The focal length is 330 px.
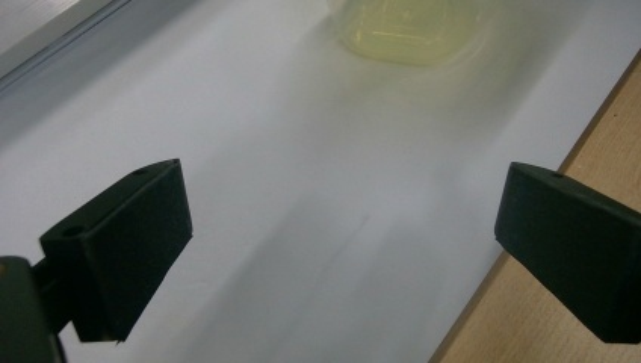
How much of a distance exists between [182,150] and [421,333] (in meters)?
0.12

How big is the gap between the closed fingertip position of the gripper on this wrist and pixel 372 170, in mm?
28

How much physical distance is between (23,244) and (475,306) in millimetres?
187

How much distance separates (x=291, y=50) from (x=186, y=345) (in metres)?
0.14

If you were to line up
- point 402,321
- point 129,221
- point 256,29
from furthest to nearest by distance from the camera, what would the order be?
point 256,29 > point 402,321 > point 129,221

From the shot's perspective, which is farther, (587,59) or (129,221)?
(587,59)

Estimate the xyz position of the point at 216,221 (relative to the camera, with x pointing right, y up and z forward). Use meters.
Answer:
(-0.042, -0.016, 0.134)

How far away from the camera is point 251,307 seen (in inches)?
4.63

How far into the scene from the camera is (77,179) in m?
0.15

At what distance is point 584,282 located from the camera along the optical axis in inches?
2.50

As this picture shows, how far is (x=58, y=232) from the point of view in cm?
6.0

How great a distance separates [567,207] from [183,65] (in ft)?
0.59

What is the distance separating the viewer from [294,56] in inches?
6.69

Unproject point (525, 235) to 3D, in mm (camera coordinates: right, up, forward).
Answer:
(48, -13, 77)

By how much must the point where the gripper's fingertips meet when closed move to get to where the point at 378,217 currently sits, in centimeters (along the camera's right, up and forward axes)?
(1.3, -1.2, 1.6)

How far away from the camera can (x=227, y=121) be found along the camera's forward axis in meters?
0.16

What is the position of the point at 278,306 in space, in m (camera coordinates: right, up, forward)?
(-0.015, -0.044, 0.117)

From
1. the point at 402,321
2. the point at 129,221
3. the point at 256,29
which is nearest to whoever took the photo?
the point at 129,221

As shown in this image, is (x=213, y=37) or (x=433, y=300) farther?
(x=213, y=37)

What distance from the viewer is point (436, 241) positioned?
0.12 m

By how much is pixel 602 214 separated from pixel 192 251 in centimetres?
12.5

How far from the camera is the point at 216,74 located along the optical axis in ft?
0.56

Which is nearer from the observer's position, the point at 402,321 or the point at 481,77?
the point at 402,321

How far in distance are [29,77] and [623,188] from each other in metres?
0.30

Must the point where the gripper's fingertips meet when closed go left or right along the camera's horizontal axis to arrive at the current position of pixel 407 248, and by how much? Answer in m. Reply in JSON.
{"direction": "right", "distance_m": 0.022}

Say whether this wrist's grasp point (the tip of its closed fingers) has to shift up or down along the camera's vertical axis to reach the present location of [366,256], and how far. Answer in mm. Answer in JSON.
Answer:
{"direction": "down", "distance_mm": 26}

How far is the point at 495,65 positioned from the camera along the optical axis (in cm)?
15.3
